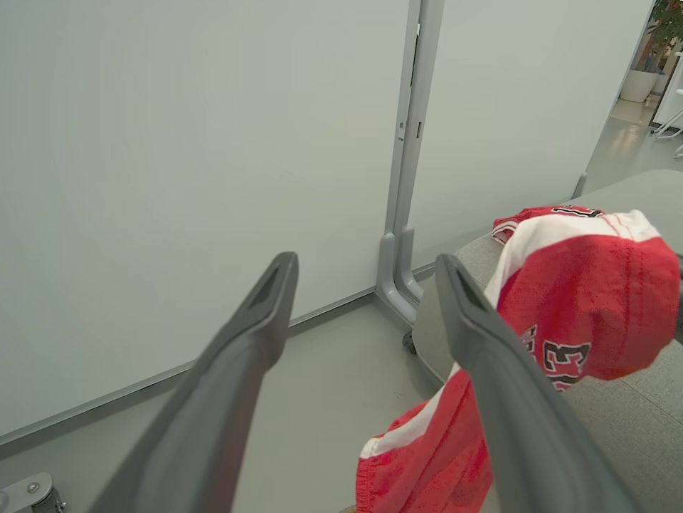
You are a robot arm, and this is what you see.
Is point 437,317 more than 10in from where the picture was taken? (yes/no)
Yes.
How much greater is the camera distance to point 328,35 than to point 271,317?
~18.7in.
Give me the depth of the garment located at 590,307.
~5.8in.
Depth estimate for point 331,466, please.
~24.3in.
Depth to point 124,61, please.
~17.3in.
distance point 331,466 and the garment located at 590,307
~24.1in.
